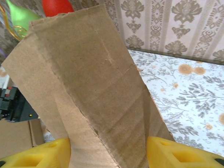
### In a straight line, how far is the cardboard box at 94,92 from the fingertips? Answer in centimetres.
3.9 cm, roughly.

